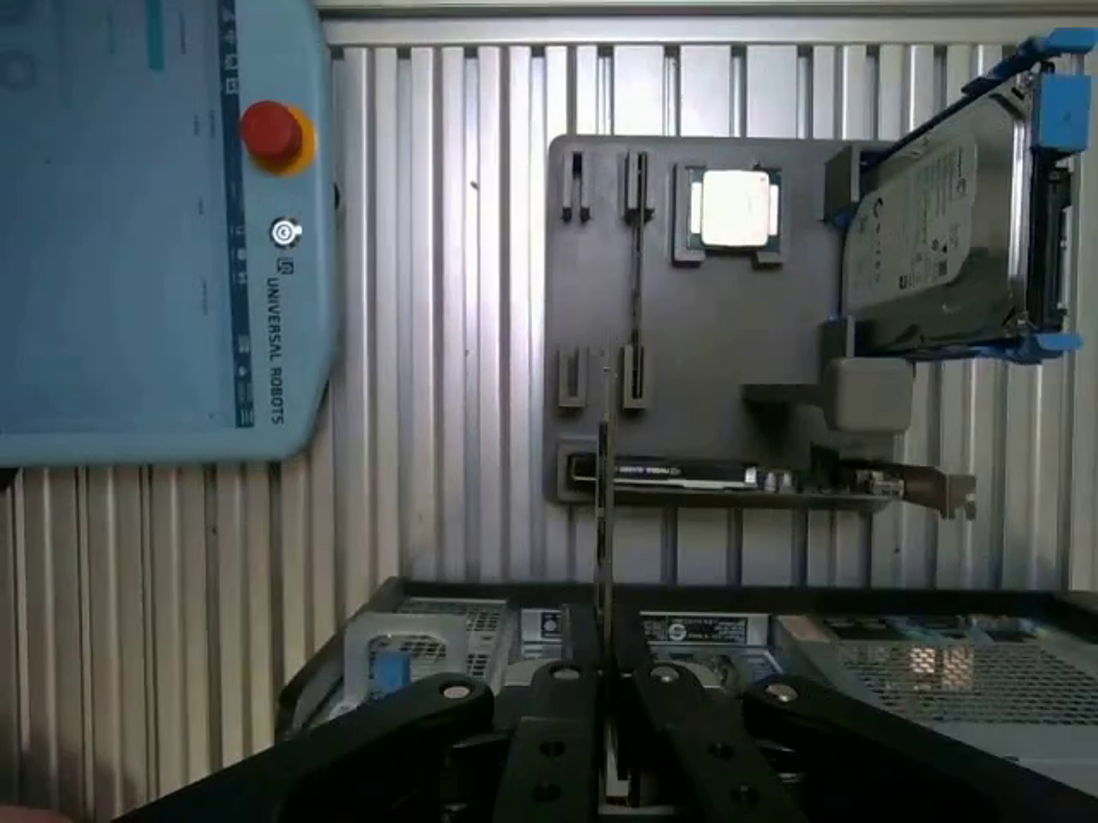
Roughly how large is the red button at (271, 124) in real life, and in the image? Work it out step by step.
Actual span ≈ 3.0 cm
Edge pixels: (271, 102), (271, 163)
Span in the image = 163 − 102 = 61 px
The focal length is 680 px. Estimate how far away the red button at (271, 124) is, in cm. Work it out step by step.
Distance = focal length × actual span / span in the image = 680 × 3.0 / 61 = 33.4 cm
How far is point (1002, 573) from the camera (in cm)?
40.5
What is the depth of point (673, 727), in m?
0.089
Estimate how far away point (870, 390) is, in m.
0.259
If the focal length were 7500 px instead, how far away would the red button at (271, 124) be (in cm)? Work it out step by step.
Distance = focal length × actual span / span in the image = 7500 × 3.0 / 61 = 368.9 cm
